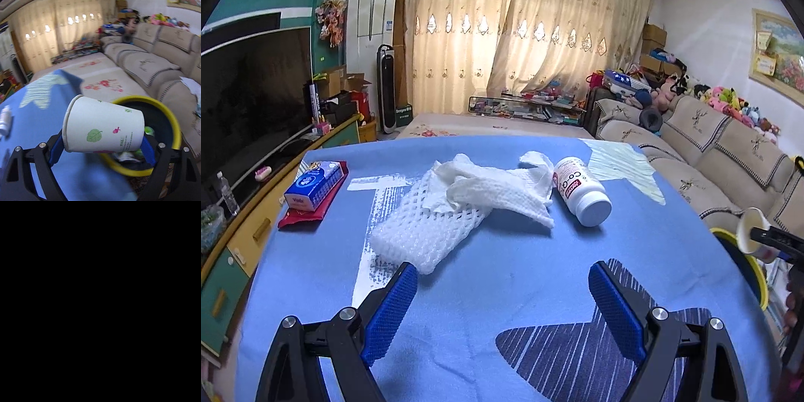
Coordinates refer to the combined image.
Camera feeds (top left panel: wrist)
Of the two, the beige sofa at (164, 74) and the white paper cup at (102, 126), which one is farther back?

The beige sofa

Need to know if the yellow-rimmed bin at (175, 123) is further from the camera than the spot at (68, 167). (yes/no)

Yes

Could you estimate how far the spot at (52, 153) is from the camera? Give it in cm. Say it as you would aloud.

Six centimetres

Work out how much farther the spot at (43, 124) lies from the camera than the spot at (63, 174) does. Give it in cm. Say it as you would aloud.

Eight centimetres

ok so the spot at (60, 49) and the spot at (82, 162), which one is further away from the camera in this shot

The spot at (60, 49)

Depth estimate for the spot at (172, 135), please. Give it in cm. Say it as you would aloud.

Nineteen centimetres

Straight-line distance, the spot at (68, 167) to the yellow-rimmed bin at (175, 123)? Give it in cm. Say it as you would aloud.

Twenty-eight centimetres

